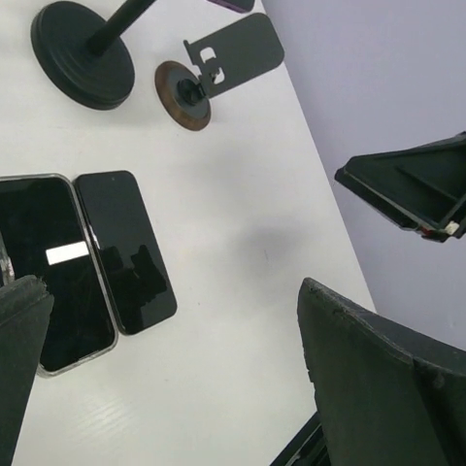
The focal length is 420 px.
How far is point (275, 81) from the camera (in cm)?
74.9
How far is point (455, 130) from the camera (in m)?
0.689
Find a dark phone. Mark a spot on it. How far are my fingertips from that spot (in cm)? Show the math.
Where the fingertips would meet: at (170, 284), depth ~ 14.9 cm
Dark phone: at (37, 214), depth ~ 32.7 cm
Ahead = object depth - fingertip depth = 32.7 - 14.9 = 17.8 cm
Right of the fingertips ~ -10.9 cm
Down from the fingertips ~ -3.5 cm
Distance = sqrt(ahead**2 + right**2 + down**2) = sqrt(17.8**2 + (-10.9)**2 + (-3.5)**2) = 21.2 cm
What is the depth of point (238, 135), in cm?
60.0
